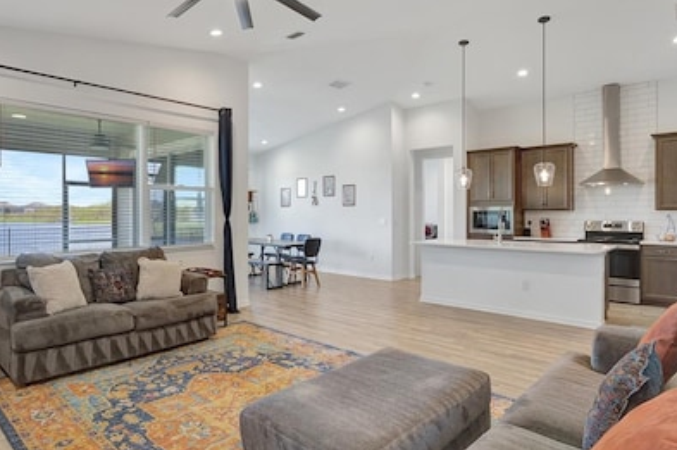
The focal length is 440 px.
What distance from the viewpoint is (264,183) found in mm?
10763

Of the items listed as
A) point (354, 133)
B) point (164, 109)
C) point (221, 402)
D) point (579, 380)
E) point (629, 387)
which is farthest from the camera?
point (354, 133)

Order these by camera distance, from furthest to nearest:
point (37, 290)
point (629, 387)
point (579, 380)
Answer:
1. point (37, 290)
2. point (579, 380)
3. point (629, 387)

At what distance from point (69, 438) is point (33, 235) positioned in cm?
243

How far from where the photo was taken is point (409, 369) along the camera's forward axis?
2259mm

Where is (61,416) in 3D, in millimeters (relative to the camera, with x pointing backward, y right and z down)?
(-2708, -1803, 1235)

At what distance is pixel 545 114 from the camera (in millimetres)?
7565

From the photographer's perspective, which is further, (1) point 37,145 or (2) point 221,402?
(1) point 37,145

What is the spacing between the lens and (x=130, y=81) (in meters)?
4.61

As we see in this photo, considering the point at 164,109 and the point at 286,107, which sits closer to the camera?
the point at 164,109

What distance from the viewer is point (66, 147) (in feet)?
14.0

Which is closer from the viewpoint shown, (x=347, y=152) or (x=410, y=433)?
(x=410, y=433)

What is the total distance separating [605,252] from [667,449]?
482 centimetres

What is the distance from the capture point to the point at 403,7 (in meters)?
4.39

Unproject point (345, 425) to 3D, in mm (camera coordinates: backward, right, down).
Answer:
(-1733, 17, 777)

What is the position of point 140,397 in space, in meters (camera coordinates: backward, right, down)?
(-3.01, -1.41, 1.22)

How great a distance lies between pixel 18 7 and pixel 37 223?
6.42 ft

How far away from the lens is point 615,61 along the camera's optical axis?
6.13 m

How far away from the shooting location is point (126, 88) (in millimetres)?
4593

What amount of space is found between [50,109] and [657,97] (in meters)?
7.96

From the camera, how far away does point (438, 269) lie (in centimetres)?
622

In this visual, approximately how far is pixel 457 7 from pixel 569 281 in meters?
3.25

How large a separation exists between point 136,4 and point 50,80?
126cm
